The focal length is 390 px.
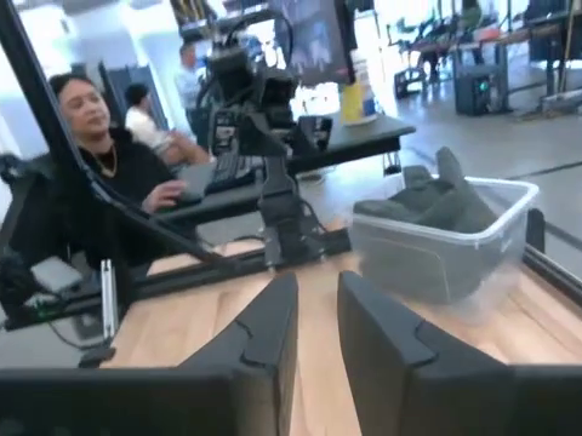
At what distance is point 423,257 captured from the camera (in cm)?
54.8

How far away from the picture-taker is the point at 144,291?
2.716ft

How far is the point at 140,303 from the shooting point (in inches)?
32.15

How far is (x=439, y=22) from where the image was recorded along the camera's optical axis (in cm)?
498.7

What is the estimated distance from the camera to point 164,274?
876 mm

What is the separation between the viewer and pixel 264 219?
2.600 feet

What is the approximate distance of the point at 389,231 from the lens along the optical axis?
22.27 inches

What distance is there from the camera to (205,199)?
1165 millimetres

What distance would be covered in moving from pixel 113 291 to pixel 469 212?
65.5cm

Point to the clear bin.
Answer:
[444,242]

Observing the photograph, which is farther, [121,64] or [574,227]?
[121,64]

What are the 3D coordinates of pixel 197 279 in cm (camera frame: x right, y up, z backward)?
(-19.8, -12.9, -82.6)

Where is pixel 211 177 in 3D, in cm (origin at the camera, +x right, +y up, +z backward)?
(-25.4, 12.9, -125.8)

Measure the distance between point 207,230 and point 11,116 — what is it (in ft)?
15.595

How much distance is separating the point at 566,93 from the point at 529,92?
37.5 centimetres

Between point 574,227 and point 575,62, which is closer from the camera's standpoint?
point 574,227

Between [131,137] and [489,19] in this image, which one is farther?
[489,19]

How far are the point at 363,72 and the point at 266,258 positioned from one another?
690mm
